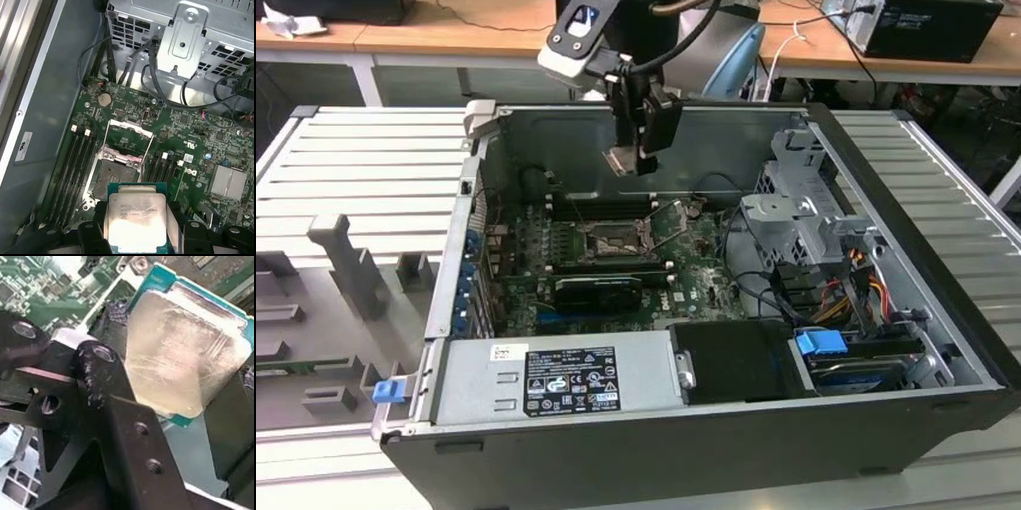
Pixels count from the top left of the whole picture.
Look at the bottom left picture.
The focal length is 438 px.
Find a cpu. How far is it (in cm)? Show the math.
Position in the image: (181, 351)
Edges: (128, 318), (229, 378)
Span in the image = sqrt((229 - 128)**2 + (378 - 318)**2) = 117 px
True span ~ 4.1 cm
Distance = focal length * true span / span in the image = 438 * 4.1 / 117 = 15.3 cm
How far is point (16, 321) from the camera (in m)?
0.105
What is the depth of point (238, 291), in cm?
29.8
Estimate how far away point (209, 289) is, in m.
0.297
